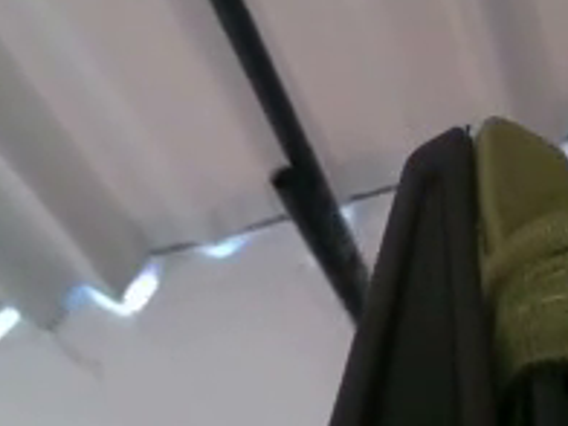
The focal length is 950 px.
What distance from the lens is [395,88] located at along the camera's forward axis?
1553 mm

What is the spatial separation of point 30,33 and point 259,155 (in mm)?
405

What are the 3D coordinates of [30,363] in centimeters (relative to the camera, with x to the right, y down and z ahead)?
(-45.0, 27.4, 178.7)

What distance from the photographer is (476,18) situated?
1406mm

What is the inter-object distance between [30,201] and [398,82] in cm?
65.4

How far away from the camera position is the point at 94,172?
66.79 inches

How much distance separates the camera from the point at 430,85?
5.071 ft

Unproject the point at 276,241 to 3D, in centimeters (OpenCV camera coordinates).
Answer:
(-0.3, 5.3, 175.7)

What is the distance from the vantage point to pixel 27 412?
1703 mm

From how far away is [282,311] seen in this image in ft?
5.385

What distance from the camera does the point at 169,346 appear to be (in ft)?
5.523

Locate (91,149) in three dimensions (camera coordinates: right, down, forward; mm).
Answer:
(-319, -111, 1659)

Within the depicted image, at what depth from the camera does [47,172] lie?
1641 millimetres

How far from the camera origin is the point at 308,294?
1.640 meters

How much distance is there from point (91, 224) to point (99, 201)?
0.146 feet
